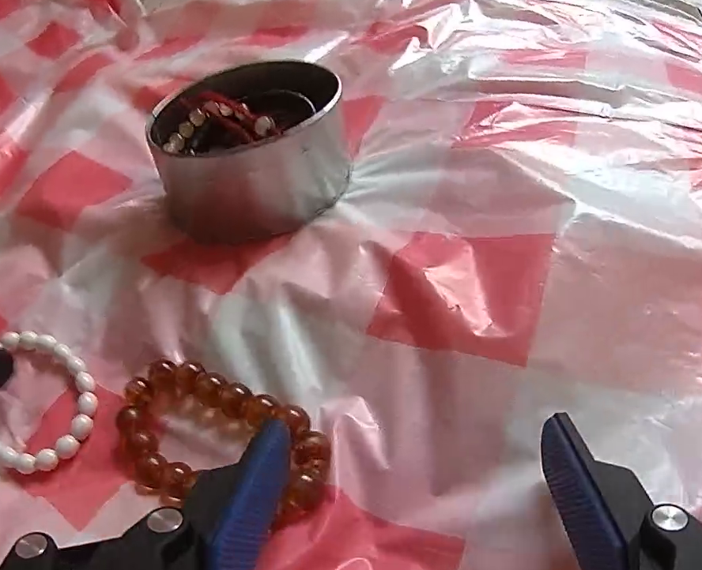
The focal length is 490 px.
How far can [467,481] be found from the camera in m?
0.12

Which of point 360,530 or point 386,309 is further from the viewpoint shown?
point 386,309

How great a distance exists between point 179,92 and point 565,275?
0.692 feet

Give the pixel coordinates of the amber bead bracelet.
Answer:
[205,430]

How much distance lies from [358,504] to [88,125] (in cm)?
27.6

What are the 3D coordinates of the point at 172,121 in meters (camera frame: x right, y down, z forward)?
(-0.093, -0.084, 0.230)

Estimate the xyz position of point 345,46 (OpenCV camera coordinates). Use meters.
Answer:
(-0.008, -0.170, 0.319)

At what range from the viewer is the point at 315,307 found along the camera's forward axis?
0.17 metres

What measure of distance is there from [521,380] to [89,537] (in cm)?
14.3

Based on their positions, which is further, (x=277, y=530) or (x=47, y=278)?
(x=47, y=278)

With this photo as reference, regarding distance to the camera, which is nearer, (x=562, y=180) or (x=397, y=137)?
(x=562, y=180)

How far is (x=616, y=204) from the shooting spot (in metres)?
0.17

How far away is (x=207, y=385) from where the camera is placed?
15.5cm

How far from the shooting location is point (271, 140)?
18.7cm

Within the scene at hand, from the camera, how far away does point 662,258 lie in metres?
0.15

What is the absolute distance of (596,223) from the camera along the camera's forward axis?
0.541ft

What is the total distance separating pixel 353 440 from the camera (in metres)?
0.14

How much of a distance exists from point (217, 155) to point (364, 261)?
0.07 m
